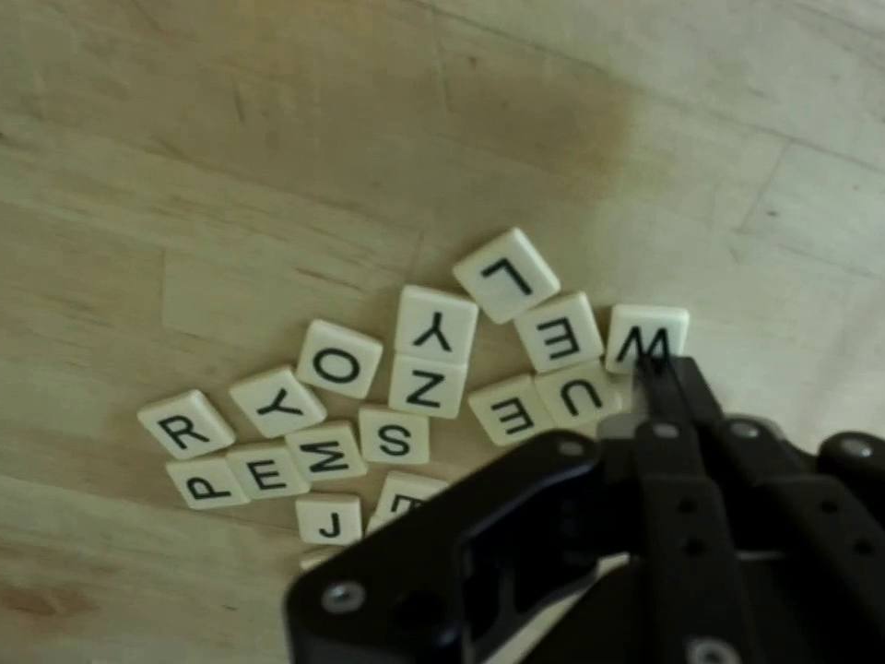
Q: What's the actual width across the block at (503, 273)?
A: about 19 millimeters
